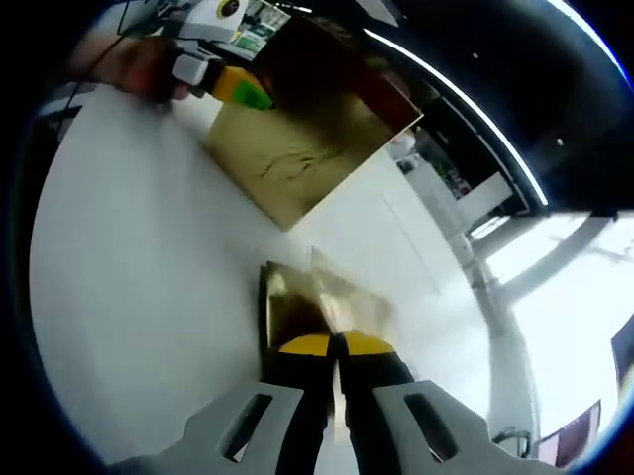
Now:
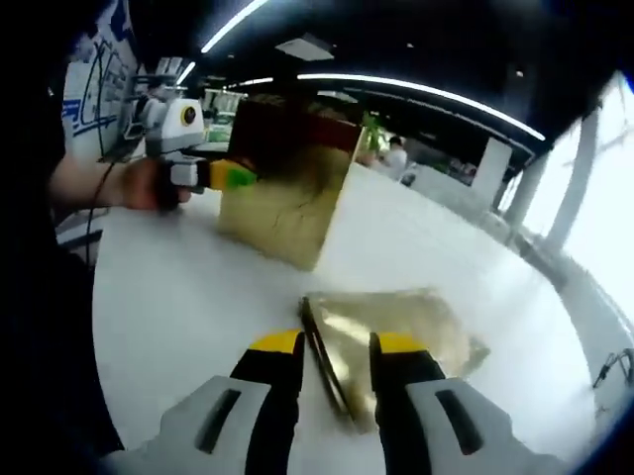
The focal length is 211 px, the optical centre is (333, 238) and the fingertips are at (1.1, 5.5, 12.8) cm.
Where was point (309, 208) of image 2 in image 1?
[315, 166]
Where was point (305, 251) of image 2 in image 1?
[289, 209]
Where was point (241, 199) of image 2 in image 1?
[242, 121]
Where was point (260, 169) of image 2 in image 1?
[278, 97]
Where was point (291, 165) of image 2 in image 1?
[318, 112]
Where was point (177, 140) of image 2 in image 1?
[202, 28]
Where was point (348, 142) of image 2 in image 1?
[395, 118]
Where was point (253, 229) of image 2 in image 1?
[242, 160]
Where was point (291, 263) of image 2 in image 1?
[269, 216]
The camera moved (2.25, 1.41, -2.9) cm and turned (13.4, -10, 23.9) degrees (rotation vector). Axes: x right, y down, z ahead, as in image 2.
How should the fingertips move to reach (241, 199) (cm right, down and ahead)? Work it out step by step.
Match in image 1: (242, 121)
Lens distortion: too large to triangulate
Depth by eye ≈ 20.8 cm
Right of the camera ≈ -9.9 cm
Down from the camera ≈ -4.2 cm
Offset = (right, down, depth) - fingertips = (-9.9, -4.2, 20.8) - (1.1, 5.5, 12.8) = (-11.0, -9.7, 8.0) cm
Is that point where the fingertips would close? no
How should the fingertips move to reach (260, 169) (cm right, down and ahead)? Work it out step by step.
Match in image 1: (278, 97)
Lens distortion: too large to triangulate
Depth by eye ≈ 18.9 cm
Right of the camera ≈ -7.2 cm
Down from the camera ≈ -6.7 cm
Offset = (right, down, depth) - fingertips = (-7.2, -6.7, 18.9) - (1.1, 5.5, 12.8) = (-8.3, -12.2, 6.1) cm
Is that point where the fingertips would close? no
